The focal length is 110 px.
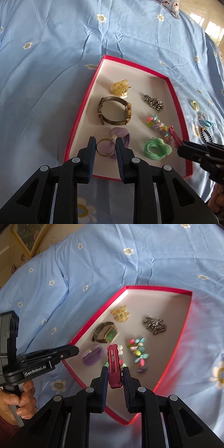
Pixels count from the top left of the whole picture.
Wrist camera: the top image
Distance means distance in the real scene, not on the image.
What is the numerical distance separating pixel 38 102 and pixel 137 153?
0.609 ft

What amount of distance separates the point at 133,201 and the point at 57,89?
228 millimetres

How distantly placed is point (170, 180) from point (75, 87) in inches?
8.01

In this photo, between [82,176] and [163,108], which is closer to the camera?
[82,176]

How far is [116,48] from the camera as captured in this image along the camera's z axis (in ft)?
1.19

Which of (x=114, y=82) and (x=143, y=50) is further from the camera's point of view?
(x=143, y=50)

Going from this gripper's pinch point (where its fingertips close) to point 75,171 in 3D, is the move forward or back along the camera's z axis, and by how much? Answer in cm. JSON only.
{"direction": "back", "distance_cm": 6.3}

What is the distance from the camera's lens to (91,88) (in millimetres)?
193

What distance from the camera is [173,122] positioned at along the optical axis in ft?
0.72

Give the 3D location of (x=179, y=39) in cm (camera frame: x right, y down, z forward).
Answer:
(38.4, -40.1, 40.0)

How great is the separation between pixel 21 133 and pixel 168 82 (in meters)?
0.38

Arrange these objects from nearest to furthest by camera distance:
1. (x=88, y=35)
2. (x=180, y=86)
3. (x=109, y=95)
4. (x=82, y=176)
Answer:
(x=82, y=176) → (x=109, y=95) → (x=180, y=86) → (x=88, y=35)

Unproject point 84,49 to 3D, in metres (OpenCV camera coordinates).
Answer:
(-0.096, -0.229, 0.331)

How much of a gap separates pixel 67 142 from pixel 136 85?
0.690ft

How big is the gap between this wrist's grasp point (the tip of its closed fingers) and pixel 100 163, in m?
0.04

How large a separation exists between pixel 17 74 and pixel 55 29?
248 millimetres

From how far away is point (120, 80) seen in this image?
25.5 centimetres

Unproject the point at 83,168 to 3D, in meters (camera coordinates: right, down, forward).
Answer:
(-0.021, 0.043, 0.071)

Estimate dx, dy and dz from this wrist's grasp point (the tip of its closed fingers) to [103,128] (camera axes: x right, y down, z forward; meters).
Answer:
(-0.005, -0.009, 0.039)

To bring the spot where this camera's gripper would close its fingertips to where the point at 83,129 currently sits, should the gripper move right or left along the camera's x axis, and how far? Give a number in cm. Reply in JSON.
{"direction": "left", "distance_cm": 3.6}

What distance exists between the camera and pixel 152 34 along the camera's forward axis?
1.273 feet

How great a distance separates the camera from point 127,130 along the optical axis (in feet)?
0.55

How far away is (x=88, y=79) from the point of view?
8.76 inches

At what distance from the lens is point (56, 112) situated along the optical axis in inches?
6.06

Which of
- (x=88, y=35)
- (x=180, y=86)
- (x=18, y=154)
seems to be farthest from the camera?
(x=88, y=35)

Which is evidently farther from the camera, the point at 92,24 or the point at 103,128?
the point at 92,24

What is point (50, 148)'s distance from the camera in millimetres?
124
